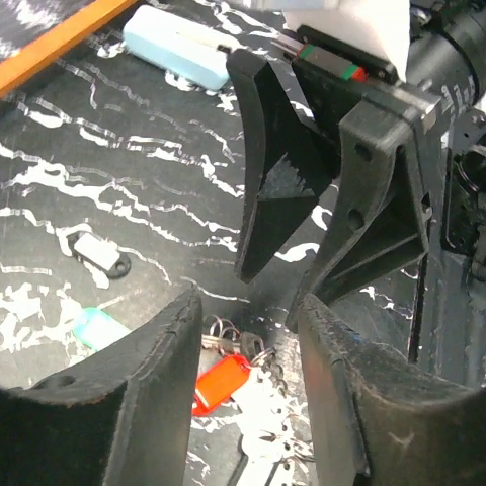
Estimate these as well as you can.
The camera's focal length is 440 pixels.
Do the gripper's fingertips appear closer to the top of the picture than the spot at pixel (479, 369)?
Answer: Yes.
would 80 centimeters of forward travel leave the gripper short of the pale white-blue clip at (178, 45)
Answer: no
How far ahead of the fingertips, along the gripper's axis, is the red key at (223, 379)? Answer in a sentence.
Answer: The fingertips would come level with the red key at (223, 379) after a forward move of 0.035 meters.
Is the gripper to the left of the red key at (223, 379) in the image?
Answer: no
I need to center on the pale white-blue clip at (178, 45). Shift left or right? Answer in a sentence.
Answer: To bring the tool in line with the pale white-blue clip at (178, 45), nudge it left.
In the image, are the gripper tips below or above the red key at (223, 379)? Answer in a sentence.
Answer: In the image, the gripper tips are above the red key at (223, 379).
